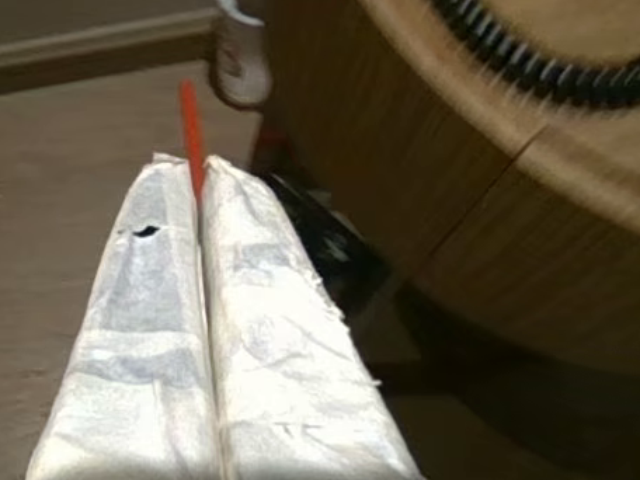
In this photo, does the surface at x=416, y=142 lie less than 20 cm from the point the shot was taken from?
no
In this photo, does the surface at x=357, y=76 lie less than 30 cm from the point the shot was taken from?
no
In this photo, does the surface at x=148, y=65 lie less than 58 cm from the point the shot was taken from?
no
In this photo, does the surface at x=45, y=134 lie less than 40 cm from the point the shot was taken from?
no
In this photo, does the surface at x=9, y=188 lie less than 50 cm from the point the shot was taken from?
no
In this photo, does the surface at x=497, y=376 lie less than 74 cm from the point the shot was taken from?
no
